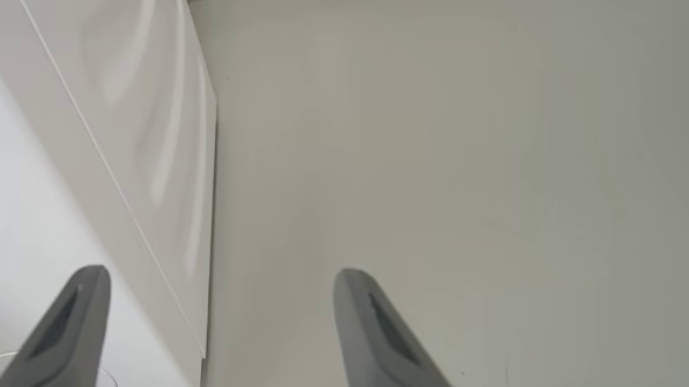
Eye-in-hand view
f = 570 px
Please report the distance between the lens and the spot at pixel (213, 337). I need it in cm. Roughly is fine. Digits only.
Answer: 45
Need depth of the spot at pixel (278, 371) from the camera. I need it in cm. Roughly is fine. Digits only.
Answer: 43
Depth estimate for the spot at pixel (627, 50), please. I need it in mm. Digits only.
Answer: 603
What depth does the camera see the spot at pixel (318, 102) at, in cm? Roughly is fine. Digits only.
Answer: 62
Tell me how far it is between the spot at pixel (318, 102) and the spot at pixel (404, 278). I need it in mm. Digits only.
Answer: 231
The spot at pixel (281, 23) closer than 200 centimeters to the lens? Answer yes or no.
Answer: Yes.
